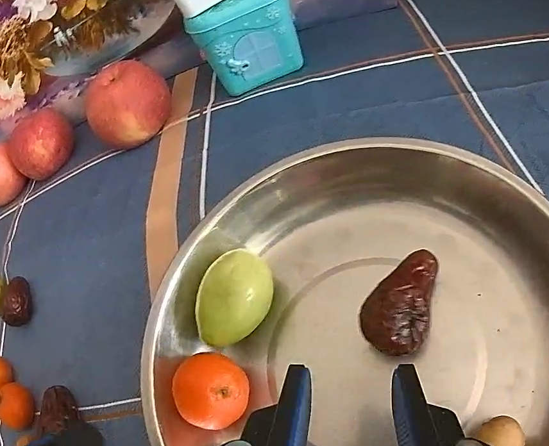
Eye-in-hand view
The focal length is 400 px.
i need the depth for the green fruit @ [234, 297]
about 189 mm

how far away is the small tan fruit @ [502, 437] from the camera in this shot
about 124 mm

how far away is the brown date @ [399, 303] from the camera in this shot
about 161 mm

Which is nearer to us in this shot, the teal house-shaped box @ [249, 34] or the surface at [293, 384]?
the surface at [293, 384]

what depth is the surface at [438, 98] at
about 248 mm

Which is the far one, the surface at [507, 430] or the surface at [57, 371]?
the surface at [57, 371]

